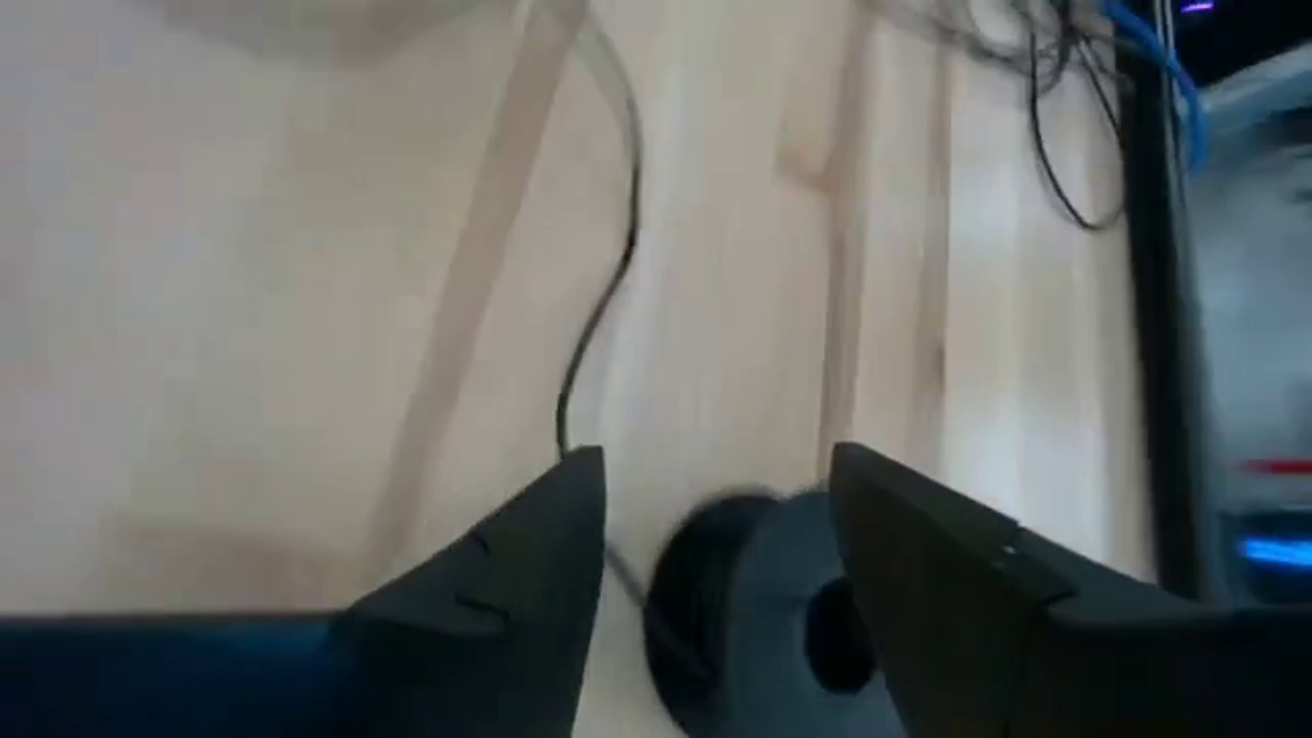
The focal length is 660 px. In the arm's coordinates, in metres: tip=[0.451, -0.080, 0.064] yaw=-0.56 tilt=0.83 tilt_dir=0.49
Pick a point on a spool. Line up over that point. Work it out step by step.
Spool: pixel (763, 663)
Where the gripper would land: (574, 518)
Offset right in the picture ≈ 0.033 m
Offset up in the picture ≈ -0.032 m
Picture right, in the arm's axes = (cos(yaw), sin(yaw)) = (cos(-0.56), sin(-0.56)) = (0.847, -0.531)
Picture up, in the arm's axes = (-sin(yaw), cos(yaw)) = (0.531, 0.847)
Move = offset right × picture right + offset up × picture up = 0.033 × (0.847, -0.531) + (-0.032) × (0.531, 0.847) = (0.011, -0.045) m
New position = tip + move = (0.451, -0.080) + (0.011, -0.045) = (0.462, -0.125) m
Length of the move = √(0.011² + (-0.045)²) = 0.046 m
Lined up to begin with (within 0.02 m)? 0.046 ≥ 0.02, so no
